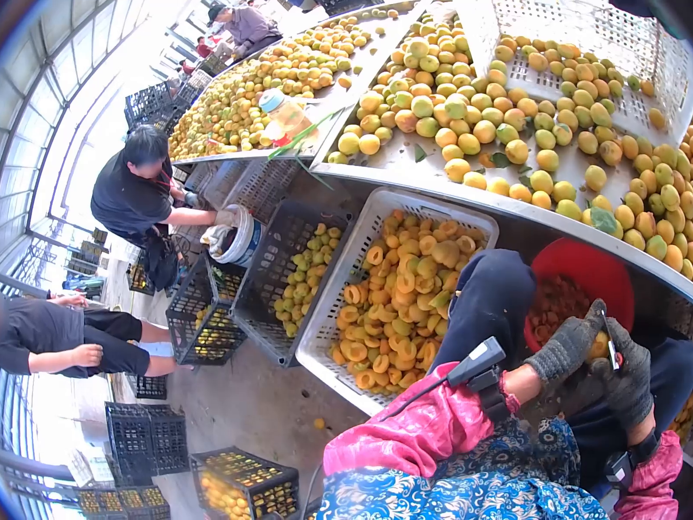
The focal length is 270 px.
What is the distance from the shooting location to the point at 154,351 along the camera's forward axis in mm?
1389

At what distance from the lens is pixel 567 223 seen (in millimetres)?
304

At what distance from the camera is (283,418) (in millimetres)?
944

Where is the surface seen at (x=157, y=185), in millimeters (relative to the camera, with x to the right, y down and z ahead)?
(-816, -334, 912)

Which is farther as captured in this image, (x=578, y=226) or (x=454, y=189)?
(x=454, y=189)

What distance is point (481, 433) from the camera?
0.223 metres

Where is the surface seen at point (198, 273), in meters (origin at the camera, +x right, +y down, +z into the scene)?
(-0.845, 0.067, 1.353)

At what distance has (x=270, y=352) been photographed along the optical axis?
71.9 centimetres

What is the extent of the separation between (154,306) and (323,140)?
2631 millimetres

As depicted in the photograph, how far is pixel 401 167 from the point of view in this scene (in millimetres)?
534

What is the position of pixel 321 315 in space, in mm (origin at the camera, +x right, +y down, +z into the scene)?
(-68, 151, 713)

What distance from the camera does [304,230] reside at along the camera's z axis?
1018 mm

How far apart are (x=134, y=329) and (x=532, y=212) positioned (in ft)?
5.785

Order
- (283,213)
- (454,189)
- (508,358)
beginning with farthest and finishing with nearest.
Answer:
(283,213) → (454,189) → (508,358)

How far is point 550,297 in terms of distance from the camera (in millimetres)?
556

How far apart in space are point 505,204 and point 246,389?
1277mm

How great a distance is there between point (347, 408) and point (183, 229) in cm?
158.2

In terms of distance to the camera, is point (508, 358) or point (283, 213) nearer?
point (508, 358)

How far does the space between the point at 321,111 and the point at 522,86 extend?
23.84 inches

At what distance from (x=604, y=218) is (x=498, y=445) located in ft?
1.253

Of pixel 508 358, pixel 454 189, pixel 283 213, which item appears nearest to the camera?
pixel 508 358

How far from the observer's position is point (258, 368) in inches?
43.19
